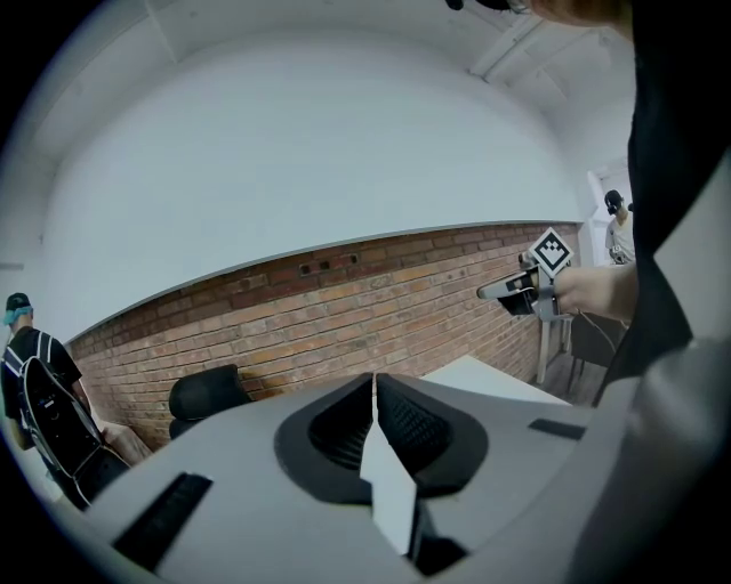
[INFO] lens-to-spot at pixel [225, 371] distance: 0.479 m
[INFO] lens-to-spot at pixel [388, 407] distance: 0.089 m
[INFO] lens-to-spot at pixel [304, 295] distance: 0.655 m
[INFO] lens-to-spot at pixel [329, 156] distance: 0.504 m
[INFO] lens-to-spot at pixel [287, 400] distance: 0.070 m
[INFO] lens-to-spot at pixel [446, 301] distance: 0.816 m
